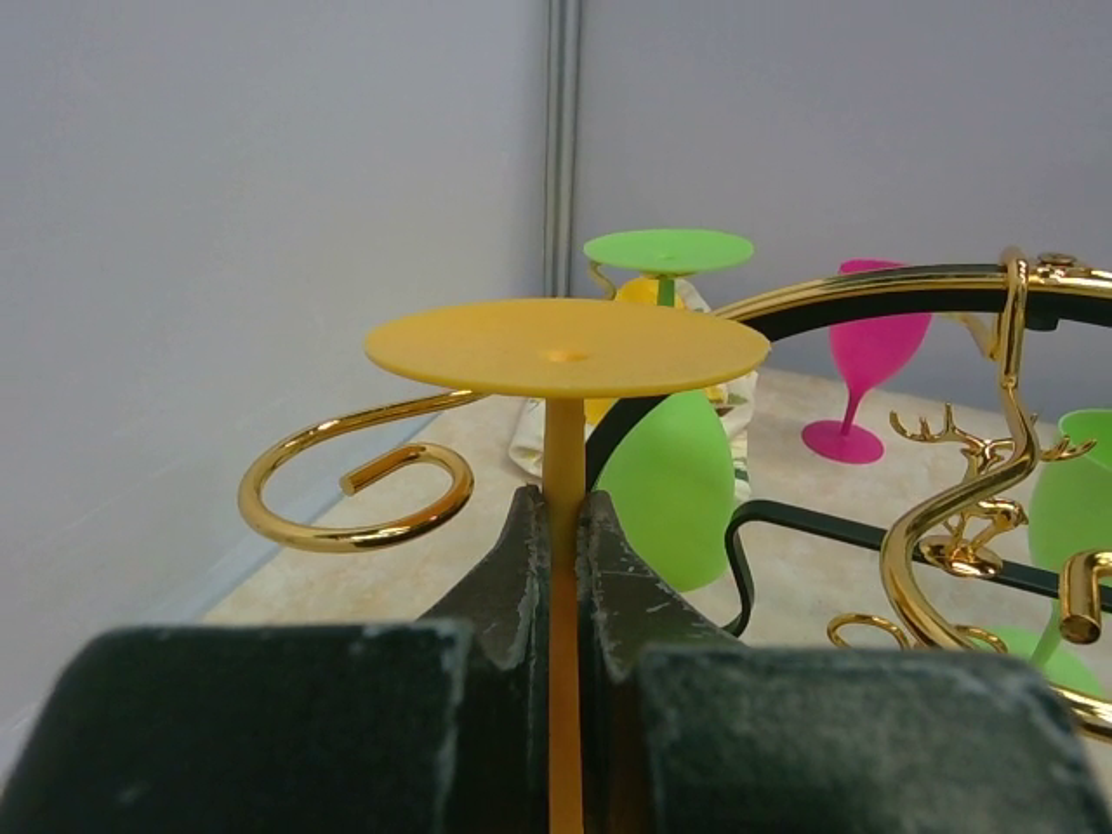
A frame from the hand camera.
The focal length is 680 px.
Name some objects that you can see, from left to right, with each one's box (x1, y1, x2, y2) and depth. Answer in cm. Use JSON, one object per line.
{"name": "white cloth", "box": [509, 280, 758, 504], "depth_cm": 62.5}
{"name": "green wine glass", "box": [584, 229, 754, 306], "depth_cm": 28.7}
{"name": "pink wine glass", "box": [803, 259, 931, 464], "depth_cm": 57.4}
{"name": "green wine glass", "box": [996, 408, 1112, 695], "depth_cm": 33.7}

